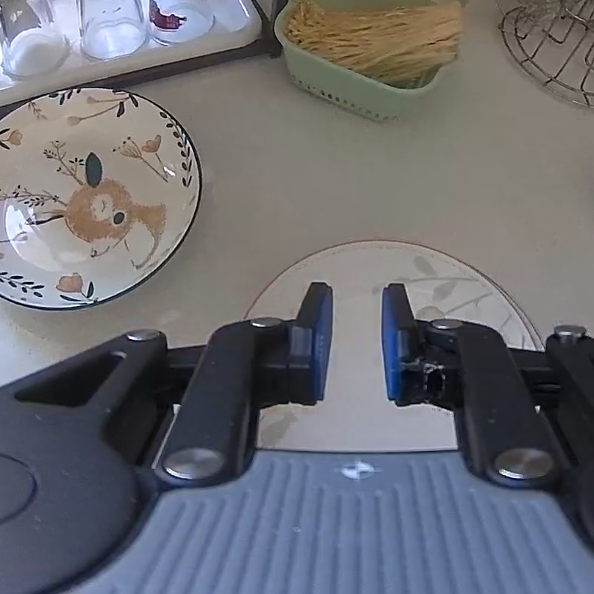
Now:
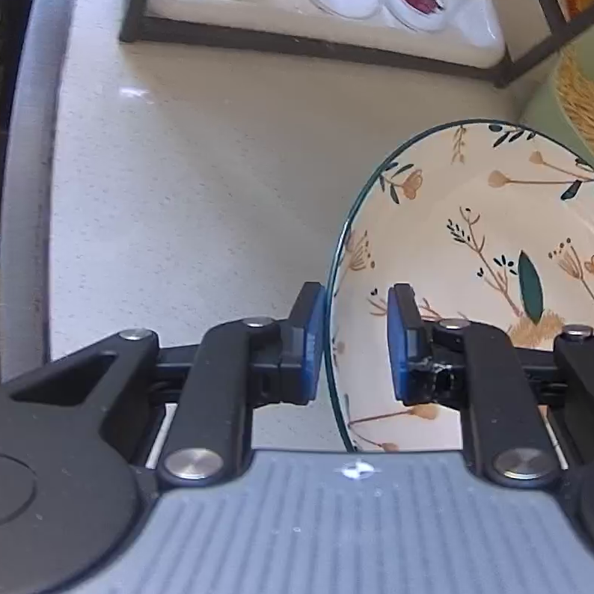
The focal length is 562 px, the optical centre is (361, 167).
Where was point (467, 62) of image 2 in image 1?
[230, 46]
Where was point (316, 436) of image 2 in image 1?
hidden
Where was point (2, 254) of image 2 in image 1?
out of view
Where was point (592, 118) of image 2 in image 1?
[343, 39]
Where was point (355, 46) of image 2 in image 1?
[122, 76]
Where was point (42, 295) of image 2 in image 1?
out of view
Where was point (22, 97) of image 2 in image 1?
out of view
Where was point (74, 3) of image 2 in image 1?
out of view
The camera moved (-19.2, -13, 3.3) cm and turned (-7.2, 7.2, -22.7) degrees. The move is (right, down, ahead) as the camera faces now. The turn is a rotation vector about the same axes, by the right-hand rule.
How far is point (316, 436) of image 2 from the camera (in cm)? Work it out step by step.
Same point in image 1: hidden, so can't triangulate
Depth ~ 26.7 cm
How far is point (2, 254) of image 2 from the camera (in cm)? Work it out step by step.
Same point in image 1: out of view, so can't triangulate
Depth ~ 22.3 cm
